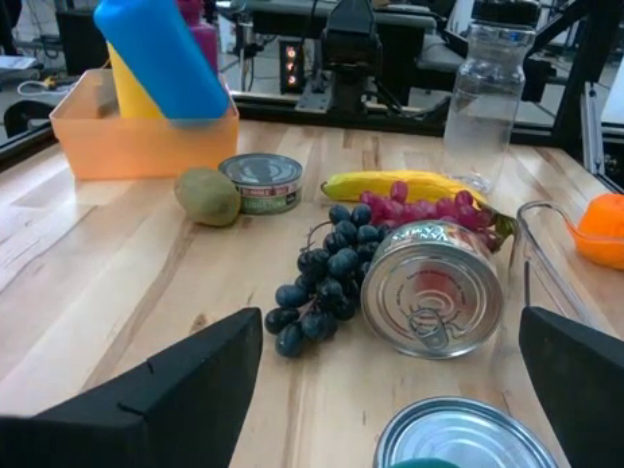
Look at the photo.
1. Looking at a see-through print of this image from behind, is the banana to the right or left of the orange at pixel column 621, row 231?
right
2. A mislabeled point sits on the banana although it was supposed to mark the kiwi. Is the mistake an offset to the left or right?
right
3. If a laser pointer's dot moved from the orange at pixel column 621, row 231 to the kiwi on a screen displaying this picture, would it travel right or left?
left
